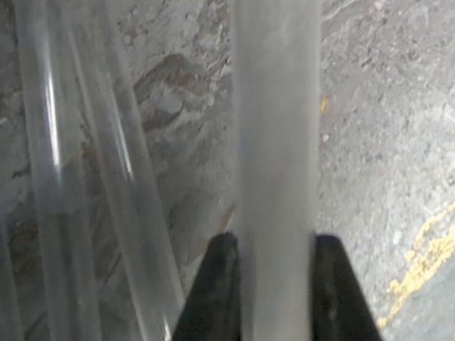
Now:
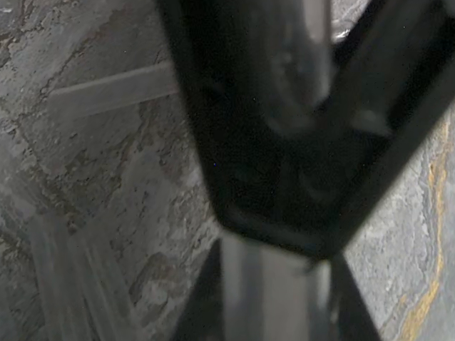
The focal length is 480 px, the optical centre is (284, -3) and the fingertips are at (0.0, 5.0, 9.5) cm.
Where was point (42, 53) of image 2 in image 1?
out of view
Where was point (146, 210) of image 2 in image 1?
out of view
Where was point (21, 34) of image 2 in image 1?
out of view
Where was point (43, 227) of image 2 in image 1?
out of view
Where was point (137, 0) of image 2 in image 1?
out of view
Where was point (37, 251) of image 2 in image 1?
[20, 3]
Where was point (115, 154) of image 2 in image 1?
out of view
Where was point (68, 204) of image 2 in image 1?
out of view
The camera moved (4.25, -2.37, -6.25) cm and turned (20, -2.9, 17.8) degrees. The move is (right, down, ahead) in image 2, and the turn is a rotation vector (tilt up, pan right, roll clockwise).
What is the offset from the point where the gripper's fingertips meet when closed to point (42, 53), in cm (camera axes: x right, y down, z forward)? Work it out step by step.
Same point in image 1: out of view, so can't triangulate
Depth ≈ 25.2 cm
Right of the camera = (x - centre x) × depth / focal length = (42 - 284) × 25.2 / 480 = -12.7 cm
Down from the camera = (y - centre y) × depth / focal length = (53 - (-3)) × 25.2 / 480 = 2.9 cm
From the fingertips = (right, down, depth) - fingertips = (-12.7, 2.9, 25.2) - (0.0, 5.0, 9.5) = (-12.7, -2.1, 15.7) cm
Is that point where the fingertips would close? no
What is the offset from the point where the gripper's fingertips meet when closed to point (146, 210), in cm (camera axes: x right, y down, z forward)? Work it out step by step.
Same point in image 1: out of view, so can't triangulate
Depth ≈ 21.4 cm
Right of the camera ≈ -6.2 cm
Down from the camera ≈ 8.9 cm
From the fingertips = (right, down, depth) - fingertips = (-6.2, 8.9, 21.4) - (0.0, 5.0, 9.5) = (-6.2, 3.9, 11.9) cm
Is that point where the fingertips would close? no
